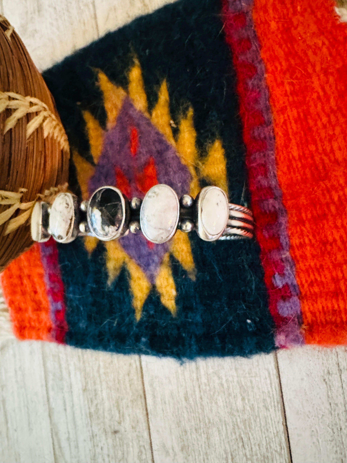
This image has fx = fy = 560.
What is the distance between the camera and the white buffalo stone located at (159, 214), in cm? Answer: 15.6
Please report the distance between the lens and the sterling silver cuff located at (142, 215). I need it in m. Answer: 0.158
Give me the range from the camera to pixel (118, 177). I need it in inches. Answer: 8.5
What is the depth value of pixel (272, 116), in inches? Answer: 7.4
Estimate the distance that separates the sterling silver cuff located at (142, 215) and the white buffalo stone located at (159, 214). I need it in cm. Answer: 0.5
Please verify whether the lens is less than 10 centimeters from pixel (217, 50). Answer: no
